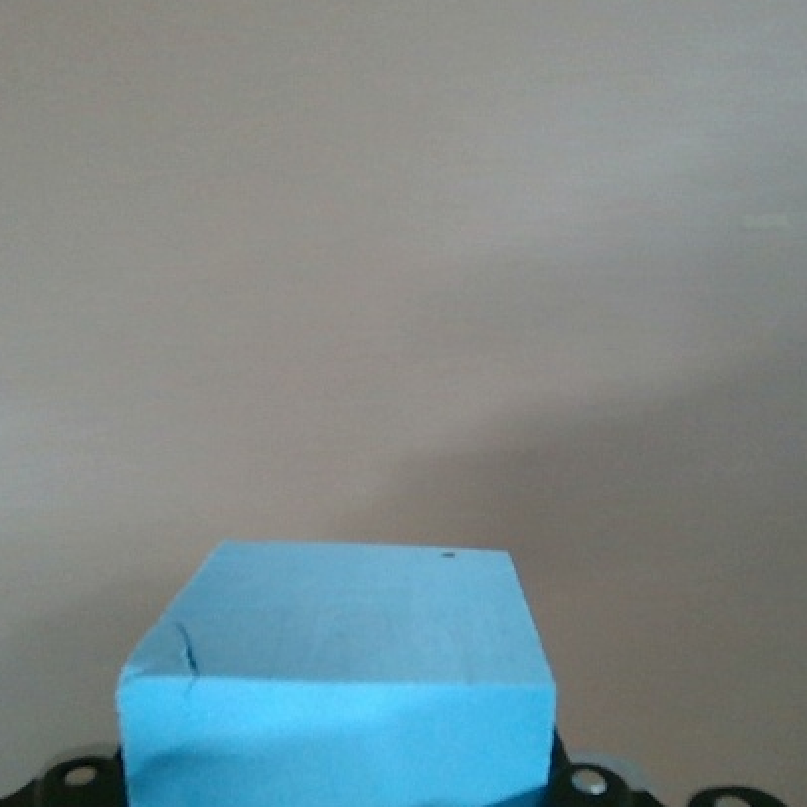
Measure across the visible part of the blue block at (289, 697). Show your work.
Physical size ≈ 6.2 cm
Opposite edges: (122, 749), (531, 623)
Apparent size = √((531 − 122)² + (749 − 623)²) = 428 px
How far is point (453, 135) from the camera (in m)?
0.260
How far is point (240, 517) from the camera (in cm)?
26.5
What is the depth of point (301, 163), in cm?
25.7
